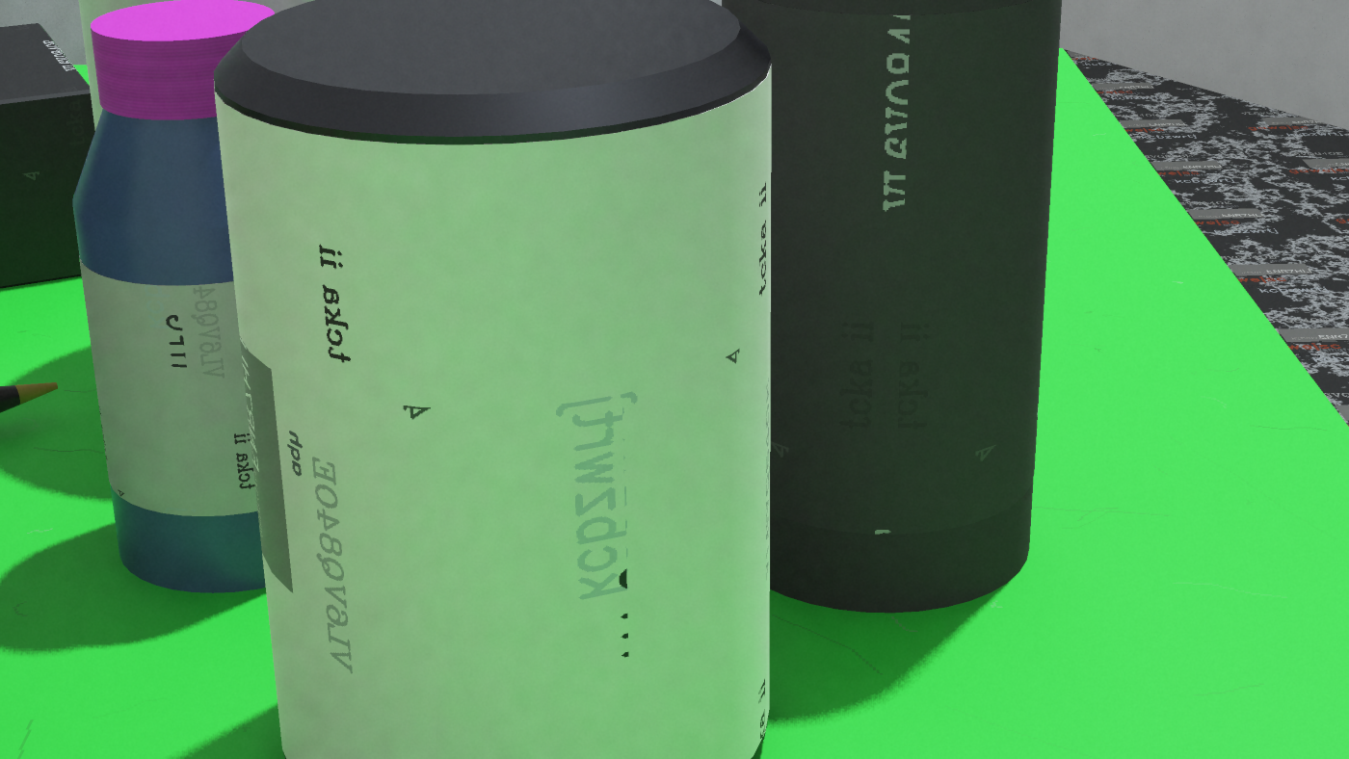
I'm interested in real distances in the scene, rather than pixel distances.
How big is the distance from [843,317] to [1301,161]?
11.563 ft

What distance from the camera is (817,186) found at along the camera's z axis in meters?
0.327

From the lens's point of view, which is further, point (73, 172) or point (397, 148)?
point (73, 172)

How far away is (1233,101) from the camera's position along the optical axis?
4033 mm

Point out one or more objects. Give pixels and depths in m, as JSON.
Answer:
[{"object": "can", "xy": [507, 373], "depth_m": 0.257}]

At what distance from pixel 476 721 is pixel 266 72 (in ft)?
0.292

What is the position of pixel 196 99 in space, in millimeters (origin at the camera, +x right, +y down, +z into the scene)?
(-77, -45, 336)

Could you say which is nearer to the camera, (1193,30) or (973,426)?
(973,426)

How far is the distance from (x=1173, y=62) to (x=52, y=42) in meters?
3.852

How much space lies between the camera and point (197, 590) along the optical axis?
0.364 m

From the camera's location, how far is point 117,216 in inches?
13.39

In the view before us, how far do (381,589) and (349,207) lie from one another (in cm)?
5.2

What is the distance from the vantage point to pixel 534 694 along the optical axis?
0.902 ft

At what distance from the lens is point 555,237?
0.825ft

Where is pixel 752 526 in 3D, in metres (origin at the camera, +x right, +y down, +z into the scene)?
(0.011, 0.020, 0.290)

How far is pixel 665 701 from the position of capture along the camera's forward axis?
0.283 meters

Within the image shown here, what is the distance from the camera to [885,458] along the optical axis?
342mm
